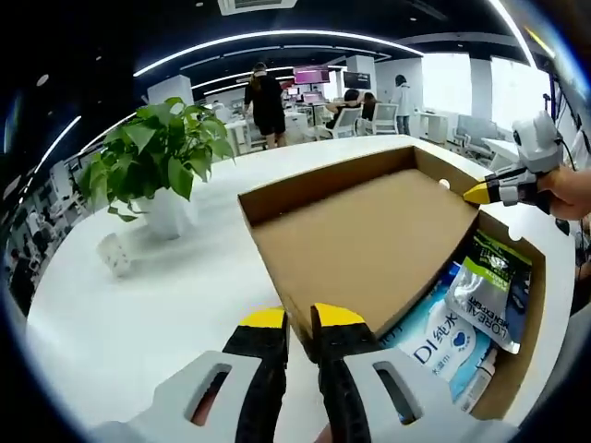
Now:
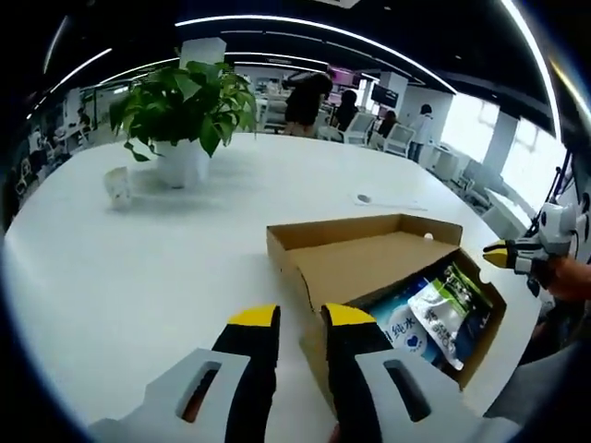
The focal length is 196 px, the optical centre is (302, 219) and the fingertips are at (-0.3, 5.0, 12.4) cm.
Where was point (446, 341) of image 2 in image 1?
[496, 327]
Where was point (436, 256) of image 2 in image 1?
[462, 231]
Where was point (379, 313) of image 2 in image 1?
[415, 320]
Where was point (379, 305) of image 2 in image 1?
[412, 312]
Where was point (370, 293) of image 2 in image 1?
[403, 306]
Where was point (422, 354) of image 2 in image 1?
[473, 350]
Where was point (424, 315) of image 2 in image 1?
[465, 307]
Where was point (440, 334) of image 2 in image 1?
[488, 322]
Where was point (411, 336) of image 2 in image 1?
[456, 334]
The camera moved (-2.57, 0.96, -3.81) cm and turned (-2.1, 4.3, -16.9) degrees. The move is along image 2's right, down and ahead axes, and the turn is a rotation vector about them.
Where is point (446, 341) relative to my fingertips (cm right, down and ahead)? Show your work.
In image 1: (496, 327)
Lens distortion: too large to triangulate
Estimated depth ~ 14.3 cm
Right of the camera ~ 16.4 cm
Down from the camera ~ 14.0 cm
From the fingertips = (right, down, depth) - fingertips = (16.4, 14.0, 14.3) - (-0.3, 5.0, 12.4) = (16.7, 9.0, 1.9) cm
Is that point where the fingertips would close? no
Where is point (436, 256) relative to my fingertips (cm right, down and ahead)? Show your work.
In image 1: (462, 231)
Lens distortion: too large to triangulate
Estimated depth ~ 23.9 cm
Right of the camera ~ 20.0 cm
Down from the camera ~ 5.5 cm
From the fingertips = (right, down, depth) - fingertips = (20.0, 5.5, 23.9) - (-0.3, 5.0, 12.4) = (20.3, 0.5, 11.5) cm
Is that point where the fingertips would close? no
